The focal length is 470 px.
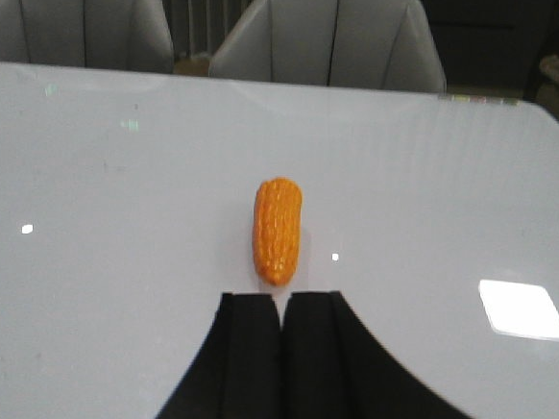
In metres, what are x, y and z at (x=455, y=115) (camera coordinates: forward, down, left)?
(0.797, -0.157, -0.295)

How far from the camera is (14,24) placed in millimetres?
1124

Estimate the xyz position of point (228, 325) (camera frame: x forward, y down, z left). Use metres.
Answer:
(0.102, 0.025, 0.011)

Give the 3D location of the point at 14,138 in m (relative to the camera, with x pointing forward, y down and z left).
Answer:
(0.626, -0.094, 0.350)

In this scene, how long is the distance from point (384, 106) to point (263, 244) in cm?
52.0

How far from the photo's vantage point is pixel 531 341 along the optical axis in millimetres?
358

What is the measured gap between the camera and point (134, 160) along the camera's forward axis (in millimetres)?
587

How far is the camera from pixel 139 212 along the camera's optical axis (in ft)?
1.587

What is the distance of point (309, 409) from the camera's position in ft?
0.266

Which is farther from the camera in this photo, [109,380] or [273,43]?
[273,43]

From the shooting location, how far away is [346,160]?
62.1 cm

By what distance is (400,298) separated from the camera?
1.288 ft

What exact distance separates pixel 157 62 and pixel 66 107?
1.300 ft

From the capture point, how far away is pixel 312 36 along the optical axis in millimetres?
1027

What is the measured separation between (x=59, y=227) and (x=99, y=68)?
2.839 feet

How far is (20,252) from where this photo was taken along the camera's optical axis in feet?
1.371

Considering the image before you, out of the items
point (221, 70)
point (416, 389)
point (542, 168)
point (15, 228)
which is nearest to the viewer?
point (416, 389)

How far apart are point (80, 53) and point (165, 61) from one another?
10.94 inches

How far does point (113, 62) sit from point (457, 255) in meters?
1.015

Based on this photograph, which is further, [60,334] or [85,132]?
[85,132]

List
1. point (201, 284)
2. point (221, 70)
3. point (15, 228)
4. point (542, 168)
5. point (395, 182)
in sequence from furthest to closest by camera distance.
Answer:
point (221, 70) → point (542, 168) → point (395, 182) → point (15, 228) → point (201, 284)

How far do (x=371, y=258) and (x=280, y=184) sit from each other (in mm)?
110

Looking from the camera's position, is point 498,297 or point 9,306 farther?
point 498,297
